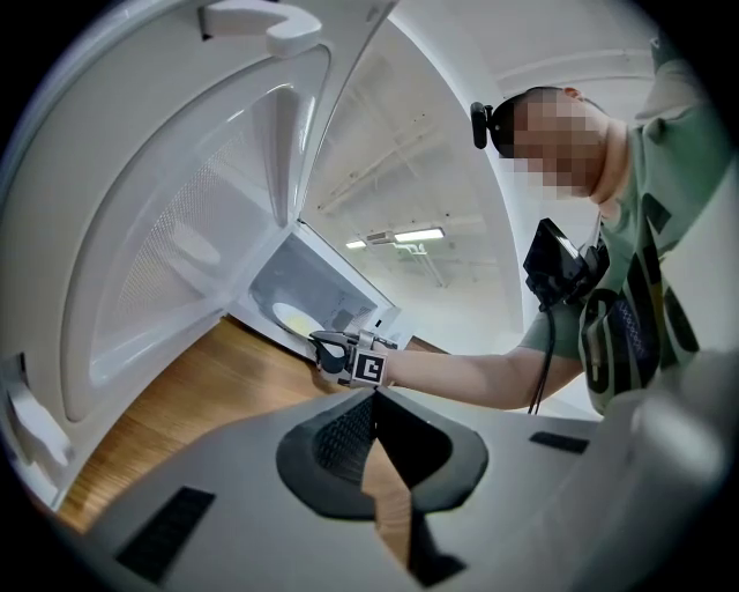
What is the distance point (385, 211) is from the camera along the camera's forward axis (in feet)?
12.222

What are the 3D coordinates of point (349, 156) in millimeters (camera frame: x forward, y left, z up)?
(2919, 458, 2898)

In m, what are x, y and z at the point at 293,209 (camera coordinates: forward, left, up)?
(0.238, 0.120, 0.139)

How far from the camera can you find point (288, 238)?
1.125 ft

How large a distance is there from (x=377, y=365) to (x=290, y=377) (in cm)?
16.2

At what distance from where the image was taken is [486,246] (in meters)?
2.677

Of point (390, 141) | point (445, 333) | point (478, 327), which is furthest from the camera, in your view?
point (445, 333)

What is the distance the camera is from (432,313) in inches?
146.62

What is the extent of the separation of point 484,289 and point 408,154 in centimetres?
283.3

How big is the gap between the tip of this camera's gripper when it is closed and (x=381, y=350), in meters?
0.226

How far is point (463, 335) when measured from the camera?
9.802 ft

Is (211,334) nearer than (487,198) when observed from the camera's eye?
Yes

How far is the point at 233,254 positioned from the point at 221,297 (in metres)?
0.091

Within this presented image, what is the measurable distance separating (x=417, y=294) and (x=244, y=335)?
14.094 feet

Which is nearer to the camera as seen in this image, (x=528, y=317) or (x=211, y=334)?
(x=211, y=334)

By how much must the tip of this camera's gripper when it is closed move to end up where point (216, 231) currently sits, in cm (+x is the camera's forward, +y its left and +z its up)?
(-1.4, 12.0, 10.3)

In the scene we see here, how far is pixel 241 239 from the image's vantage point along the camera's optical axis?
157 millimetres

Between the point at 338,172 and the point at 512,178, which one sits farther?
the point at 338,172

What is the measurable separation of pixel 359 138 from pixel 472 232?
8.576ft

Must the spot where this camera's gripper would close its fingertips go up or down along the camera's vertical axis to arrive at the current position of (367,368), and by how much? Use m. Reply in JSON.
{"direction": "down", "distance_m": 0.055}

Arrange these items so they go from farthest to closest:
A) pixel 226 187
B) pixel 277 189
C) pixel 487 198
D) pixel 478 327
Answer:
pixel 478 327, pixel 487 198, pixel 277 189, pixel 226 187

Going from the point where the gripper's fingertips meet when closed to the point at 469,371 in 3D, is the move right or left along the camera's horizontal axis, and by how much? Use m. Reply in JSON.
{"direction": "right", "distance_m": 0.164}

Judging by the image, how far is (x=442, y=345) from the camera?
10.391 ft

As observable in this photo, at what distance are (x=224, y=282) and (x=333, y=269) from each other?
9.21 inches

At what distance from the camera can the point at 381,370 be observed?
0.873 ft

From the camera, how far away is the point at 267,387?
0.700 ft

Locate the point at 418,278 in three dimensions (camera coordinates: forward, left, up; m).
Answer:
(4.656, -1.276, 0.603)
